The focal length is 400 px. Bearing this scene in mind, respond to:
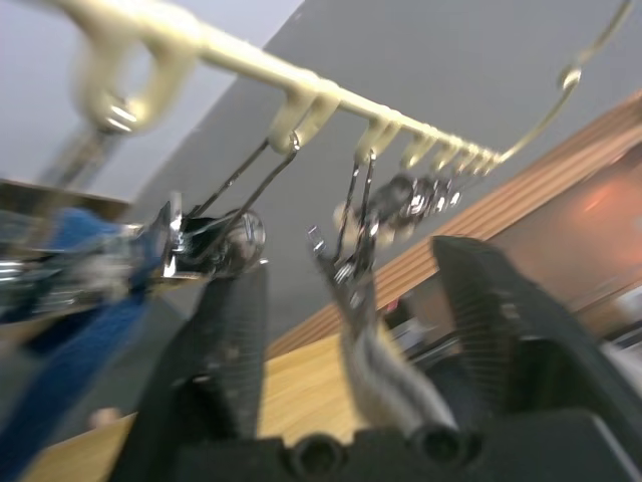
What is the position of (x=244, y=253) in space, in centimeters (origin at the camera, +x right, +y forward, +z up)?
(-2.1, 10.8, -0.5)

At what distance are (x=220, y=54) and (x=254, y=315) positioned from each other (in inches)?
2.34

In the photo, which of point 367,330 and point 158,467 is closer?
point 158,467

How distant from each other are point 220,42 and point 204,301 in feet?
0.193

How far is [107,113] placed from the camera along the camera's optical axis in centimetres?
8.6

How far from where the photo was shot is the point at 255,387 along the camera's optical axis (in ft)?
0.273

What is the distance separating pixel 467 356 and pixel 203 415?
0.055 m

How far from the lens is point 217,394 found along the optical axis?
0.237 feet

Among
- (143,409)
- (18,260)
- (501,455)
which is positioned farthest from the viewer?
(18,260)

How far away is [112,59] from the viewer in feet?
0.249

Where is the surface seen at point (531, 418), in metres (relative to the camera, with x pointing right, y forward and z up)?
(0.029, 0.054, -0.025)

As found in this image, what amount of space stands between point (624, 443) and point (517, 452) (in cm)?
2.0

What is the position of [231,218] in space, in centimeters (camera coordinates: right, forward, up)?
(-2.6, 11.4, 0.5)

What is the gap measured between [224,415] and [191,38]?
75 millimetres

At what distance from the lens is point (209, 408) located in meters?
0.074

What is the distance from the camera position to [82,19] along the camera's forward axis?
69mm

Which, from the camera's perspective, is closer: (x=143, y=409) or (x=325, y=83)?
(x=143, y=409)

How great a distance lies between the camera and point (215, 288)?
0.096 metres

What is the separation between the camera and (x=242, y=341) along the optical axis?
81 millimetres

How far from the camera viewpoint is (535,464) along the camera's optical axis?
4.8 cm

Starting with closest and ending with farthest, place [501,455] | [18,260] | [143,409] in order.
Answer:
[501,455] → [143,409] → [18,260]

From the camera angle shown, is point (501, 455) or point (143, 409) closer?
point (501, 455)
